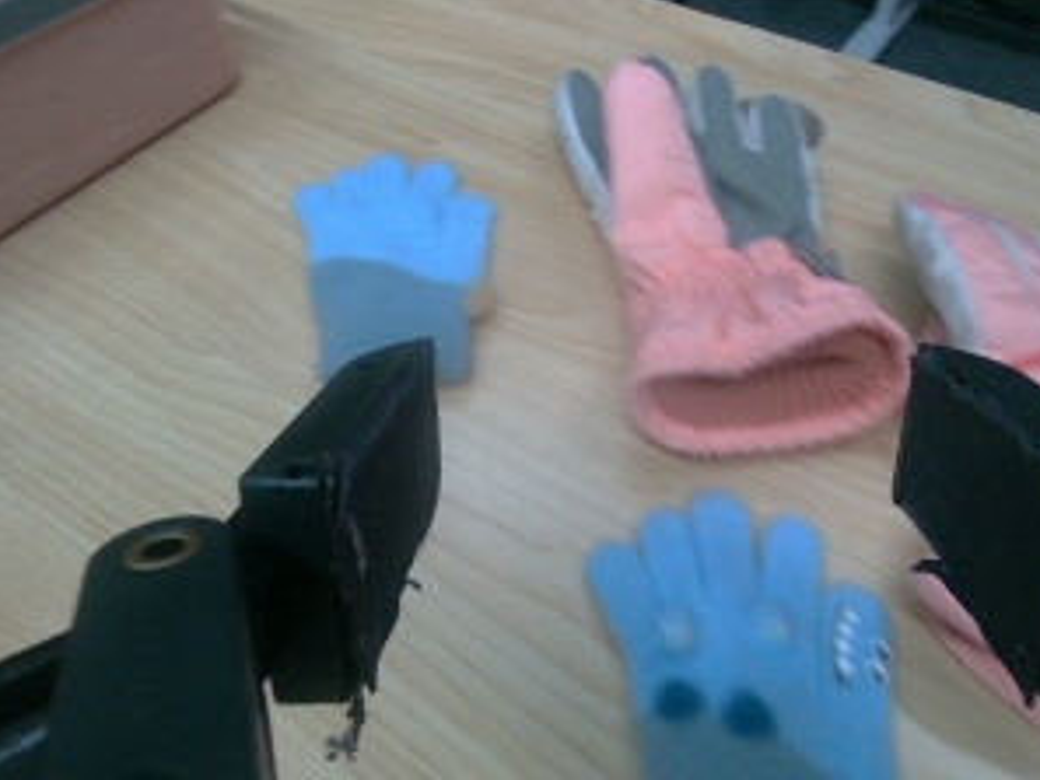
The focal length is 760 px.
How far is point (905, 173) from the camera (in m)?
0.374
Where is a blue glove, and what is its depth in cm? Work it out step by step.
Pixel: (751, 645)
Edges: (621, 645), (887, 632)
Size in pixels = √((887 − 621)² + (645 − 632)²) = 266 px
Physical size ≈ 8.0 cm
Depth = focal length × physical size ÷ size in pixels = 760 × 8.0 ÷ 266 = 22.9 cm
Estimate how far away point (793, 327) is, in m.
0.240
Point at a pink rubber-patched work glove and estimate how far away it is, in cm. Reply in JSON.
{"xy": [768, 348], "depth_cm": 23.8}
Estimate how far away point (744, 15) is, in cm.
166.7
